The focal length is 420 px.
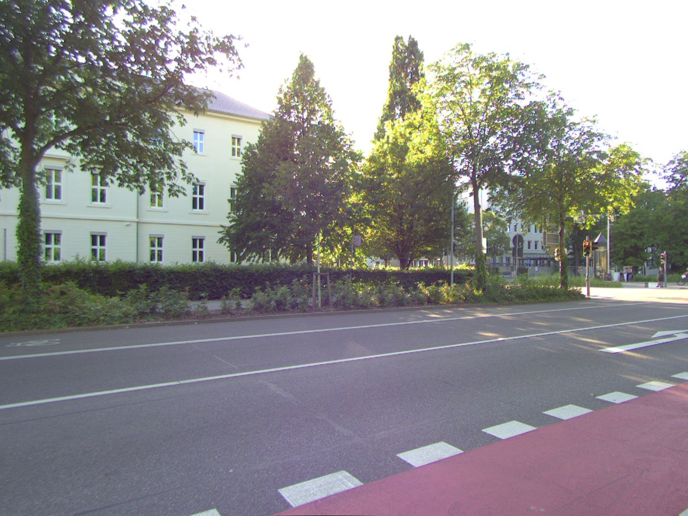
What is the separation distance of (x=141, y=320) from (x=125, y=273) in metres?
6.34

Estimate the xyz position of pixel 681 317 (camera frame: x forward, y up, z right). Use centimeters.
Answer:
(1201, -159, 929)

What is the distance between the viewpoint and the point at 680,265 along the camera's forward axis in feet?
178

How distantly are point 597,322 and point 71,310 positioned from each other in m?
13.4

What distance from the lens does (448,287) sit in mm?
19568

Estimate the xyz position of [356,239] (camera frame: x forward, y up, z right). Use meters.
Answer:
(21.46, 0.88, 0.60)

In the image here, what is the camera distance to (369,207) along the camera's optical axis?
78.3 feet

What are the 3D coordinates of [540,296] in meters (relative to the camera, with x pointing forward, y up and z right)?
(20.85, -1.80, 9.48)

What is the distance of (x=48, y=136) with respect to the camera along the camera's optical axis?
10619mm

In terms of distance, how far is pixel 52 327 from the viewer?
32.3ft

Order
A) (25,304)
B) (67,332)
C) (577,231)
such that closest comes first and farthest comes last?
1. (67,332)
2. (25,304)
3. (577,231)

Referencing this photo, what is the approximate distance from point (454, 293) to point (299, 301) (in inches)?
288

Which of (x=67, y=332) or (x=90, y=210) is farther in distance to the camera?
(x=90, y=210)

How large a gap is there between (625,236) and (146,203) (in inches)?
2234

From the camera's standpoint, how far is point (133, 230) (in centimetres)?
2970

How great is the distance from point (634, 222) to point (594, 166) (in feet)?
128

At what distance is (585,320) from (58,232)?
30.1 metres

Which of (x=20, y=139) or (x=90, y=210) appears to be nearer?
(x=20, y=139)

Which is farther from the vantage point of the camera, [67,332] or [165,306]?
[165,306]

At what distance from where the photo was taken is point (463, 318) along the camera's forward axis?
1197cm

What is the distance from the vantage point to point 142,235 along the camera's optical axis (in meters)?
30.4

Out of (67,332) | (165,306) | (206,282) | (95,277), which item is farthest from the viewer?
(206,282)

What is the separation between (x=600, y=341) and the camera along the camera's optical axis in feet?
27.6
